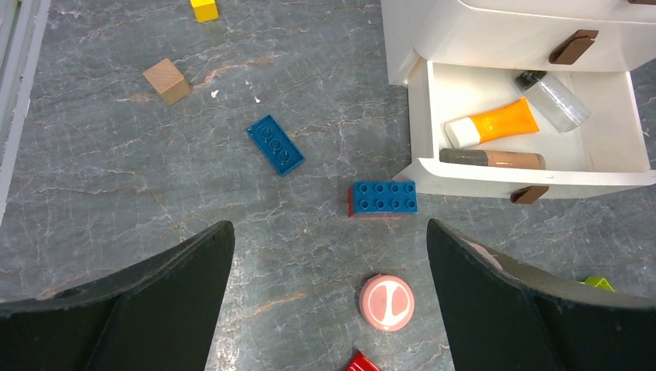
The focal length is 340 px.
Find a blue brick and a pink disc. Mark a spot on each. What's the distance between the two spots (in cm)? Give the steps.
Blue brick: at (285, 158), depth ≈ 36.3 cm
Pink disc: at (386, 295), depth ≈ 33.6 cm
Gap in the image plane ≈ 17.6 cm
Depth gap = 36.3 − 33.6 = 2.7 cm
Straight-line distance = √(gap in the image plane² + depth gap²) = √(17.6² + 2.7²) = 17.8 cm
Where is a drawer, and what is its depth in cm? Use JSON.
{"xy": [595, 154], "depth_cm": 40.0}
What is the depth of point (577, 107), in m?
0.39
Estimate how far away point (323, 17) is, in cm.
41.5
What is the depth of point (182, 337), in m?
0.10
